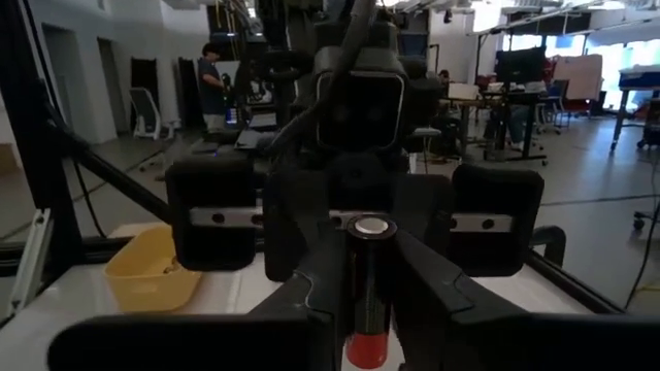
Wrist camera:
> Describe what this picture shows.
A black robot gripper grasps a dark cylinder with a red end above a white table with a yellow bin on it, with robot equipment, desks, chairs and people in a large workspace behind.
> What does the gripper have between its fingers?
It is holding a black cylinder with a red end that looks like a battery.
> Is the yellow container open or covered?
The yellow container is open at the top.
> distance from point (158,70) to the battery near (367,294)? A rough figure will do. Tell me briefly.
5.7 m or so.
